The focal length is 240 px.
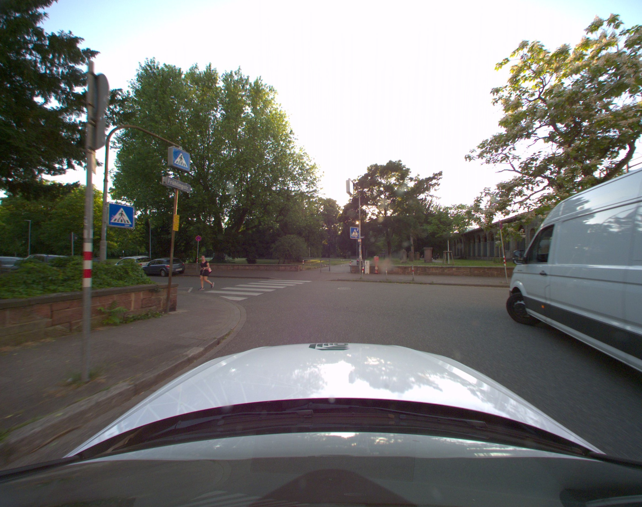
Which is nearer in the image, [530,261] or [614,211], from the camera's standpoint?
[614,211]

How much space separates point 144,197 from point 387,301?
2610cm

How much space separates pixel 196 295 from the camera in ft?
30.8

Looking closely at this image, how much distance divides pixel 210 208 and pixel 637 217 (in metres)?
23.4

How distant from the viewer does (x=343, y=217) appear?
3399cm

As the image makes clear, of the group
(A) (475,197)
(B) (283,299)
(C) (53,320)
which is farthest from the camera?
(A) (475,197)

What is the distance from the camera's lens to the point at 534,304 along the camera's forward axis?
4625 millimetres

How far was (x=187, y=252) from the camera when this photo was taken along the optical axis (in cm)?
3248

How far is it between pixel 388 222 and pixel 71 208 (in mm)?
44475

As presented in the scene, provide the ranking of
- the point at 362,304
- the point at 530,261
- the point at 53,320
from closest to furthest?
the point at 53,320 → the point at 530,261 → the point at 362,304

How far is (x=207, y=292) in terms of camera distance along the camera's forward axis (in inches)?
408

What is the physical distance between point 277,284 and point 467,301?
27.2 ft

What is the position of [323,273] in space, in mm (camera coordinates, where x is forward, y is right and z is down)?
(17812, -169, 1553)

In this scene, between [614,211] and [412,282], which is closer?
[614,211]

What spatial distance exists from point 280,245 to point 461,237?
51.5 m

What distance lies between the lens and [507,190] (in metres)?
12.9

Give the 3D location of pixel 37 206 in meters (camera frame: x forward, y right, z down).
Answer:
(37.77, -45.34, -7.04)

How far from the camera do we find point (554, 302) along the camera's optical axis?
3.95 meters

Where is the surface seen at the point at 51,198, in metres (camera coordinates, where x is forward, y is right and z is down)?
(13.38, -15.25, -2.93)

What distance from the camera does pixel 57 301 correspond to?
420cm

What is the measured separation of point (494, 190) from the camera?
46.0ft

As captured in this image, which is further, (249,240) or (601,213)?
(249,240)

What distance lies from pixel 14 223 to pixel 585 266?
61.1 metres
